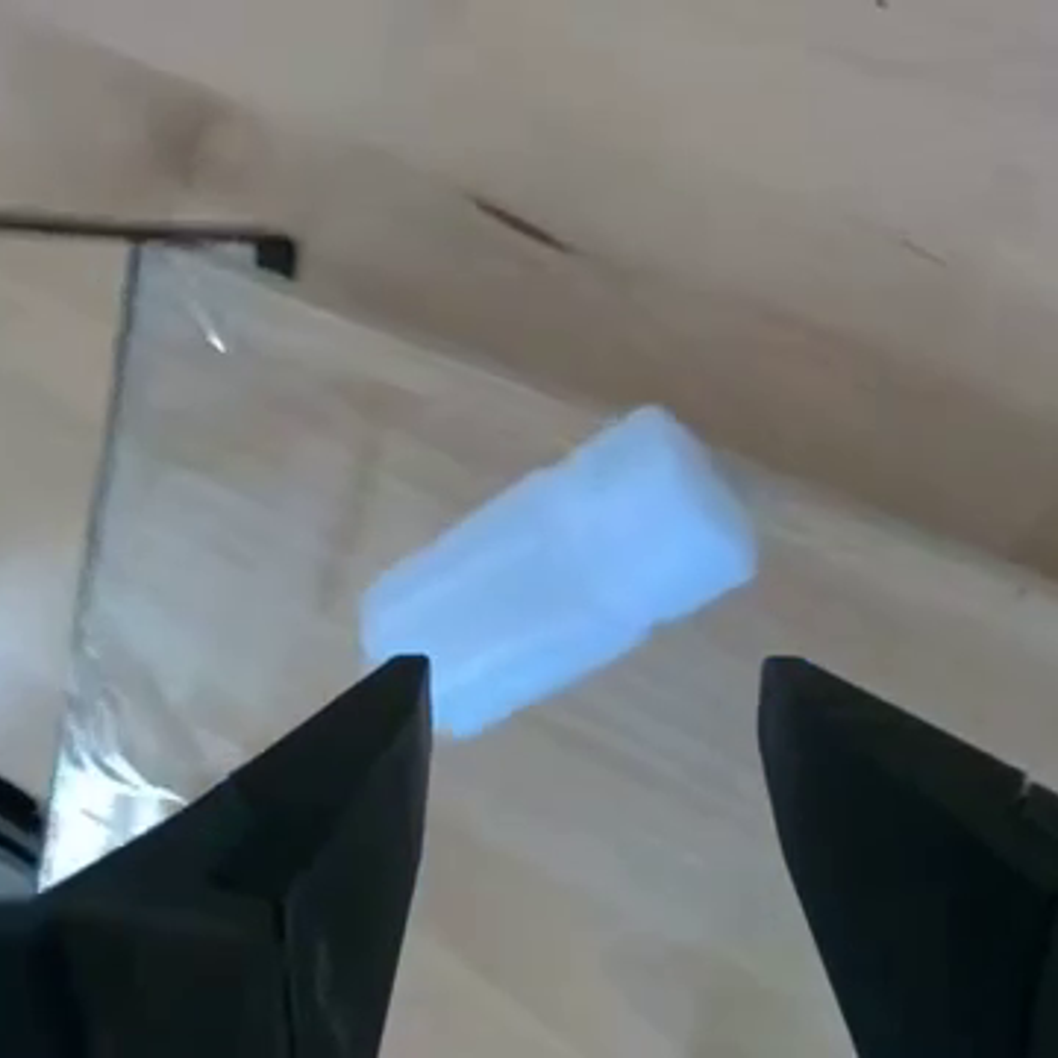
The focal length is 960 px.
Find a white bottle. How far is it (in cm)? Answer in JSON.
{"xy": [612, 542], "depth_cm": 14.9}
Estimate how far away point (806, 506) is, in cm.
16.1
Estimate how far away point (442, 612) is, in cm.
15.9
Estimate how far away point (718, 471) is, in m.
0.167
